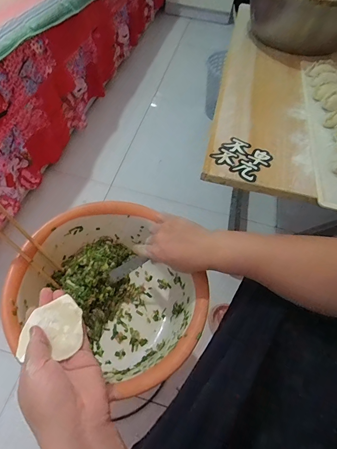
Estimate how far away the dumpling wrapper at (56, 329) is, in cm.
32.2
